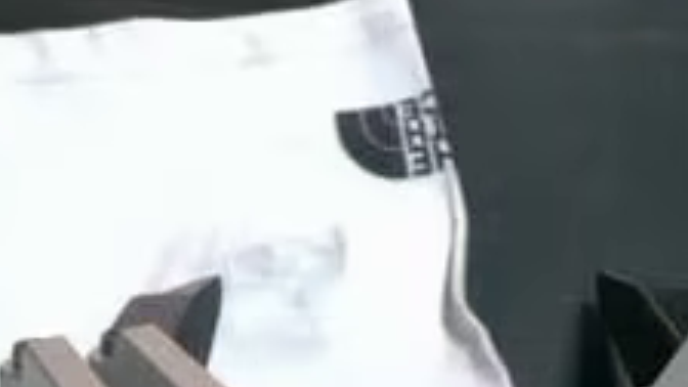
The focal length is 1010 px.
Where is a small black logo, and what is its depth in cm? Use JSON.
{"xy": [391, 133], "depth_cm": 25.6}
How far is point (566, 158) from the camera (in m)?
0.253
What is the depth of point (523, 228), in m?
0.236
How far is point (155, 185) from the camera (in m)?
0.242
